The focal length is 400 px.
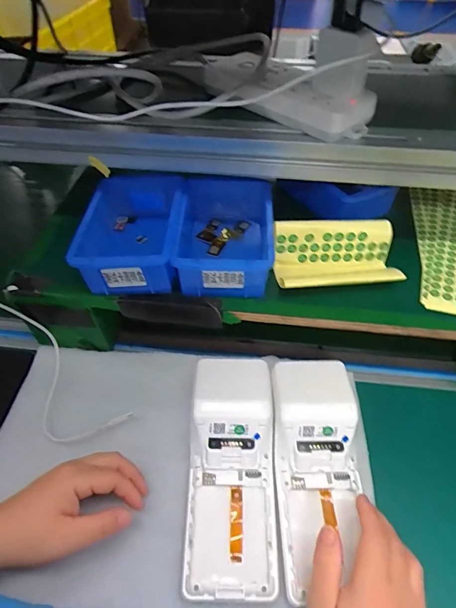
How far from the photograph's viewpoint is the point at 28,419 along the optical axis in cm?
43.1

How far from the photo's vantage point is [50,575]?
336mm

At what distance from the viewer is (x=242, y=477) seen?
0.374m

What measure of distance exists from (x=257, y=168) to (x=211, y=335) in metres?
0.211

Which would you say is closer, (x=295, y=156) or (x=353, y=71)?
(x=353, y=71)

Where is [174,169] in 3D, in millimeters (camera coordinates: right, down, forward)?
(-60, -151, 446)

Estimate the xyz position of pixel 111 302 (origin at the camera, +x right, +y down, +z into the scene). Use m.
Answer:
(-0.120, -0.001, 0.410)

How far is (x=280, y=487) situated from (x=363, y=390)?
0.158 meters

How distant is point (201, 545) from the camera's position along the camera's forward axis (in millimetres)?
345

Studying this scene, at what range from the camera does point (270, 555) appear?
1.105ft

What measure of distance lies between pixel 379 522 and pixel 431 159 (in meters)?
0.343

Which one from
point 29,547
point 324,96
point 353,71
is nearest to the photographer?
point 29,547

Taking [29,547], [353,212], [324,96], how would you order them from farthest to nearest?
1. [353,212]
2. [324,96]
3. [29,547]

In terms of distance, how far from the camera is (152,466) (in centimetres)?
40.1

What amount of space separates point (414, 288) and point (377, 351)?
117 millimetres

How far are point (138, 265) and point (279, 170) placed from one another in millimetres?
186

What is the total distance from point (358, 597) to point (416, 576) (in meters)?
0.062

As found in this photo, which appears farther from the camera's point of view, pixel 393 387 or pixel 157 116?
pixel 393 387

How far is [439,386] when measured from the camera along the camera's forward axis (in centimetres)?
46.4

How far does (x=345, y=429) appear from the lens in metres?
0.372

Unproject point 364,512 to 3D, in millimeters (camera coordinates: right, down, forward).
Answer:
(112, 171, 327)

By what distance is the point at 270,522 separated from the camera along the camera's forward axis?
35.2 centimetres

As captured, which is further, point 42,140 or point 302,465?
point 42,140
